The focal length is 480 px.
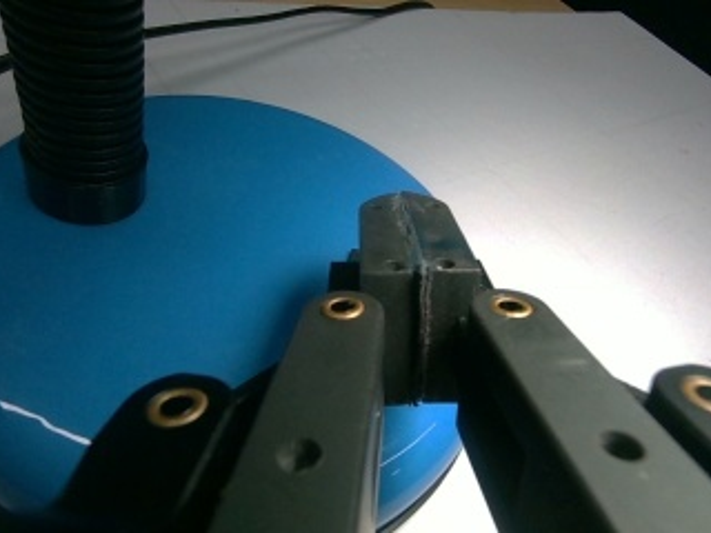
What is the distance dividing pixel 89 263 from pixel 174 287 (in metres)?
0.018

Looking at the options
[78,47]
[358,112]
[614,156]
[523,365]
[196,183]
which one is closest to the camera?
[523,365]

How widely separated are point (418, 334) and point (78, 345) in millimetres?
65

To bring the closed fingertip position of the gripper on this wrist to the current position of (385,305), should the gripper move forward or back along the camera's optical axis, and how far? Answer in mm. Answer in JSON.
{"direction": "back", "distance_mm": 22}

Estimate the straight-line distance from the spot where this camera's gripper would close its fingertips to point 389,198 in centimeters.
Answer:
1.5

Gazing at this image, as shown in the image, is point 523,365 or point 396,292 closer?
point 523,365

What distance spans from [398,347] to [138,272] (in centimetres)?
6.2

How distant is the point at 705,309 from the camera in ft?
0.681

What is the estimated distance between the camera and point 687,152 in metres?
0.321

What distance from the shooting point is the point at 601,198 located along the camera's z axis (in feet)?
0.797

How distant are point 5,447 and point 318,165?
104mm

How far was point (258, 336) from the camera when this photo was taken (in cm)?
10.7

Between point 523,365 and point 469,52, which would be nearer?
point 523,365

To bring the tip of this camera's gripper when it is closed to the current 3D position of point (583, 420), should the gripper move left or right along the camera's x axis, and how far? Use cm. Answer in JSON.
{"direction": "right", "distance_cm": 1.7}

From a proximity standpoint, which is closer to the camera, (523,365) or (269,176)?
(523,365)

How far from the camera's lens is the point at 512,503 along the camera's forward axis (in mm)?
62

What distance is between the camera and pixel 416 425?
108 mm

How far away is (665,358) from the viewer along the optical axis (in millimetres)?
179

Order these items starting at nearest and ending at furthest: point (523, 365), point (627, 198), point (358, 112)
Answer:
point (523, 365) → point (358, 112) → point (627, 198)

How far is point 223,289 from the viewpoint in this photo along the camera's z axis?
0.368 feet

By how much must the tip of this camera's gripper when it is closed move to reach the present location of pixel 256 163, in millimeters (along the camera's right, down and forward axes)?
(-38, -26, 36)

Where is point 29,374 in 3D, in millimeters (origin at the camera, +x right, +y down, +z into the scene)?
(-59, 20, 89)

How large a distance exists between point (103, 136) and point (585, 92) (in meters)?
0.333

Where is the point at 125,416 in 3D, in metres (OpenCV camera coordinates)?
(-0.027, 0.018, 0.057)

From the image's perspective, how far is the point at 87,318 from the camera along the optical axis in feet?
0.323

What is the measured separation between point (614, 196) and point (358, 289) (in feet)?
0.688

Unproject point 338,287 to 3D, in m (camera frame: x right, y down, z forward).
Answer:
(-0.003, 0.004, 0.093)
